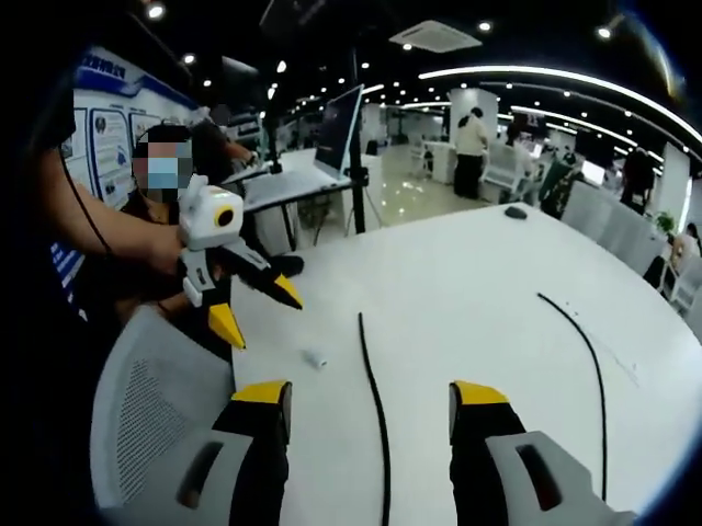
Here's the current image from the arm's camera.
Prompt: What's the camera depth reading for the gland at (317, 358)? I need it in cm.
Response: about 30.9 cm

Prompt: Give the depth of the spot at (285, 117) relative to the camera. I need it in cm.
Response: about 436.6 cm

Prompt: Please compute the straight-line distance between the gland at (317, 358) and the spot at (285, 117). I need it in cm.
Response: about 580.6 cm

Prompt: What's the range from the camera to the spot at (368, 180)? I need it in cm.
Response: about 67.6 cm

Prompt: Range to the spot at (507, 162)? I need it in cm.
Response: about 228.8 cm

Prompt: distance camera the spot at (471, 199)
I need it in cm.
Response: about 314.6 cm

